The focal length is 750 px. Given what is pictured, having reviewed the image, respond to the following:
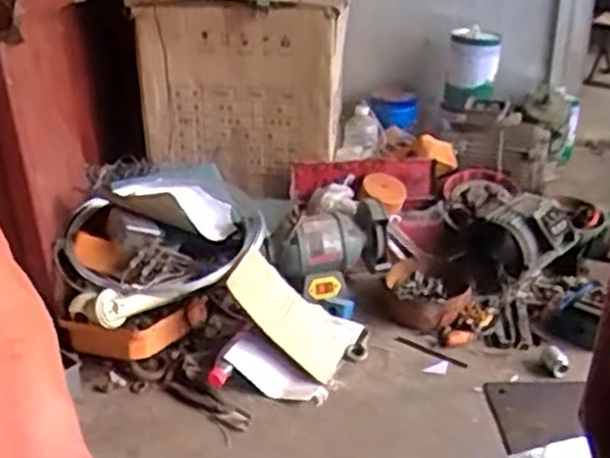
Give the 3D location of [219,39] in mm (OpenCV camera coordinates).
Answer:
(-216, -477, 1926)

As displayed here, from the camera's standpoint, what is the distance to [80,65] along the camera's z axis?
1828 millimetres

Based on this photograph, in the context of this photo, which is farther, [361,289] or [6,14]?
[361,289]

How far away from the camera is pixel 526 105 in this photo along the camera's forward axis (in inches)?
85.24

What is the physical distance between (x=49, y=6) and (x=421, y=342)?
1034 mm

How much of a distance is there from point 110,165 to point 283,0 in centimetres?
60.3

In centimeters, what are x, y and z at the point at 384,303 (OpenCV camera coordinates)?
(18.4, 17.2, 172.0)

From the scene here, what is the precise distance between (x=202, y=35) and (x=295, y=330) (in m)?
0.804

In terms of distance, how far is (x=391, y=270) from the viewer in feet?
5.938

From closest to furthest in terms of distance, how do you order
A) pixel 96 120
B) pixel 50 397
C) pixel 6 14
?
pixel 50 397 → pixel 6 14 → pixel 96 120

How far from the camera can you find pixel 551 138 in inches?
86.31

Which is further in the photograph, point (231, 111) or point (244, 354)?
point (231, 111)

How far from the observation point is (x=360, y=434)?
139.1 cm

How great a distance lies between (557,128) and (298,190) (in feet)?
2.540

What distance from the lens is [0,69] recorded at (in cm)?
135.5

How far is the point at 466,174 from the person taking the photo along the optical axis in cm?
206.2

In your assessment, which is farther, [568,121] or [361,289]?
[568,121]

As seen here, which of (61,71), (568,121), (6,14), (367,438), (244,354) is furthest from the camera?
(568,121)

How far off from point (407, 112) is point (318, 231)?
3.001 feet

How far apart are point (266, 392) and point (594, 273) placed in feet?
2.675

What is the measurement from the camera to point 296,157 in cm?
200.3

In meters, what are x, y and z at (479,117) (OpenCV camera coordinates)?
(0.509, -0.326, 2.190)

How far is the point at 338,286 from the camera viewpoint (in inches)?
67.67
